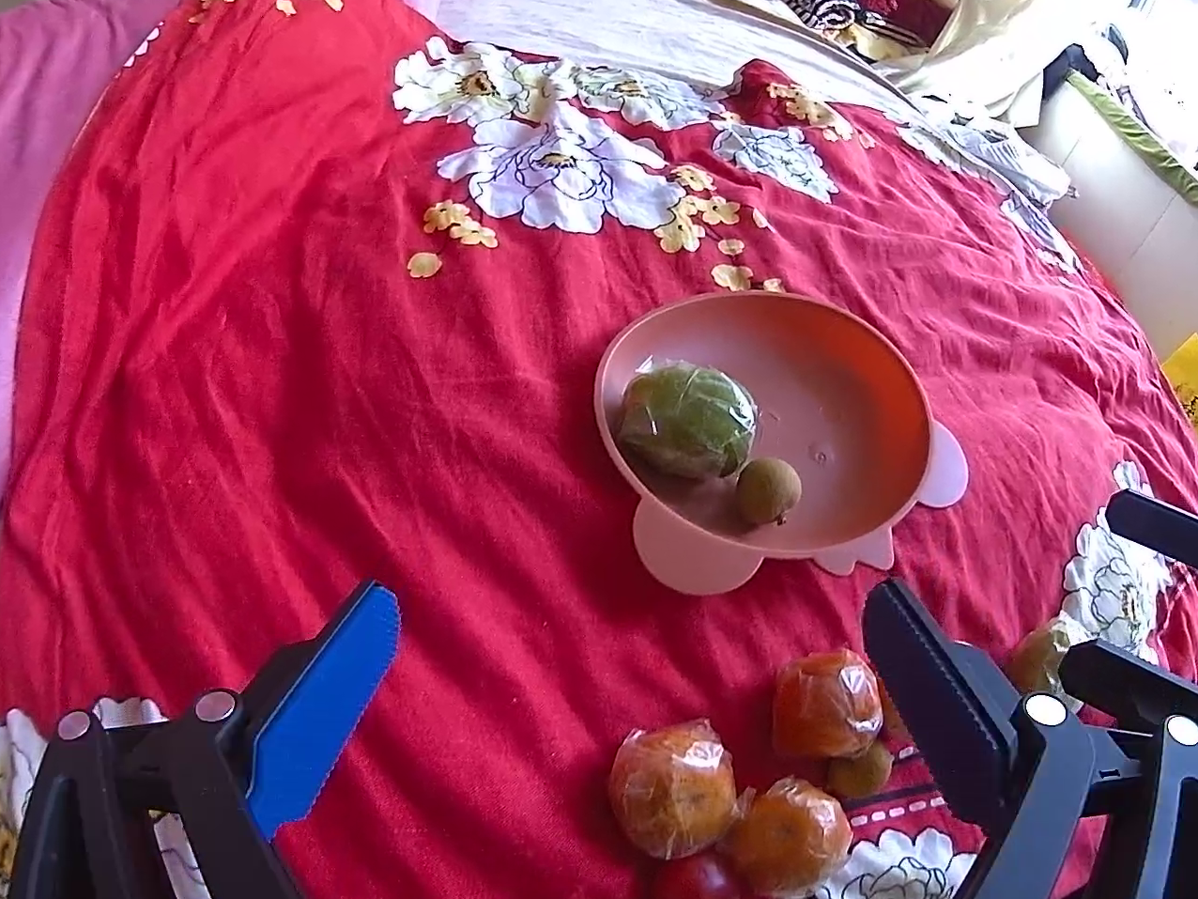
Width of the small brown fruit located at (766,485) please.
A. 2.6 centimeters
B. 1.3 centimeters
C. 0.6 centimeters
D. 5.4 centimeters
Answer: A
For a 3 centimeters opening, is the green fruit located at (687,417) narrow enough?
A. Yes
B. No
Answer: B
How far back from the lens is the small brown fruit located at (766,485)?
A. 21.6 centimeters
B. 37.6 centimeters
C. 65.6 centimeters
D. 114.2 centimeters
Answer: A
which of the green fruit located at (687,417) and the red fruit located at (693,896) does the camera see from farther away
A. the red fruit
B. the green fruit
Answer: B
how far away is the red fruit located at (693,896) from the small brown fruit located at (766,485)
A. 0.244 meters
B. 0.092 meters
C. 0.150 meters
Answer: C
